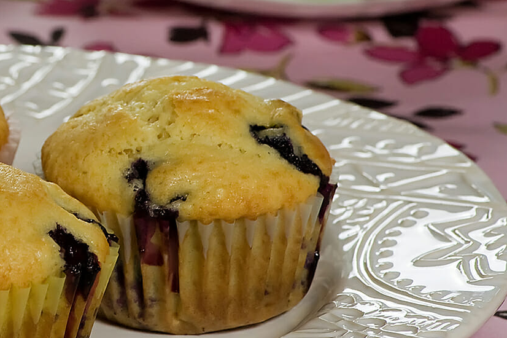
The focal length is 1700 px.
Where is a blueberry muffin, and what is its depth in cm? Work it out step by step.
Position in the image: (198, 201)
Edges: (80, 109), (306, 288)
Span in the image = √((306 - 80)² + (288 - 109)²) = 288 px
True span ≈ 6.3 cm
Depth = focal length · true span / span in the image = 1700 · 6.3 / 288 = 37.2 cm
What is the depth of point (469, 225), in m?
0.372
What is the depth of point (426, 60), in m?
0.488
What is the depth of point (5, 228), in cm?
34.4
